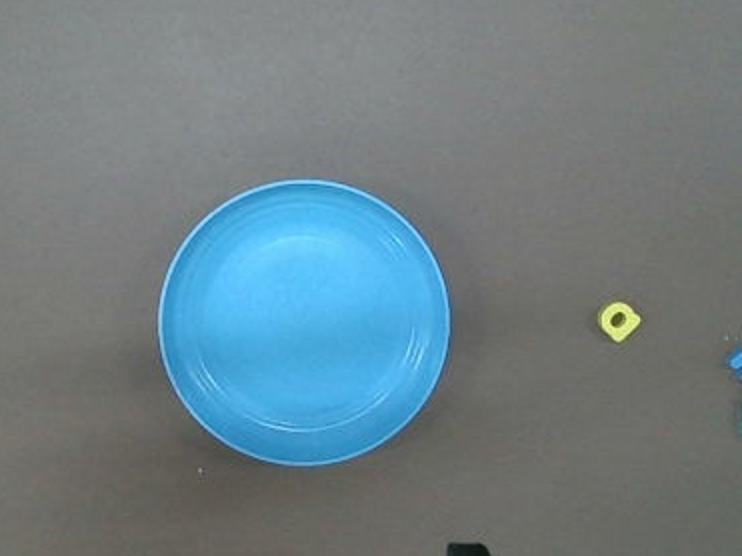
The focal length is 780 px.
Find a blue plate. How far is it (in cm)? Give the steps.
Position in the image: (305, 305)
Edges: (161, 323), (449, 323)
Apparent span = 449 - 161 = 288 px
True span: about 19.5 cm
Distance = focal length * true span / apparent span = 780 * 19.5 / 288 = 52.8 cm
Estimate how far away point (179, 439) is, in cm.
55.9
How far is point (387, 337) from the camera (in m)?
0.543
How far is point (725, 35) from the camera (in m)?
0.526
